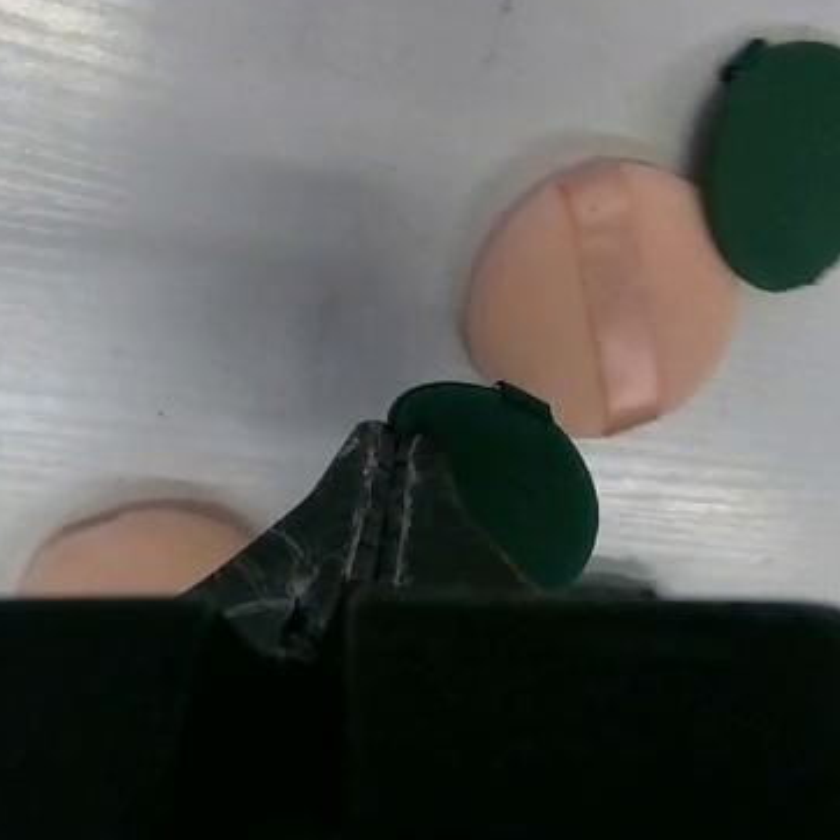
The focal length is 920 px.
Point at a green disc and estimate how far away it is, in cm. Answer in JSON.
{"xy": [797, 168], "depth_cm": 19.0}
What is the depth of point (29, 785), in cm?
3.0
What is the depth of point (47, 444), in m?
0.183
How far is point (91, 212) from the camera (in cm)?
17.0
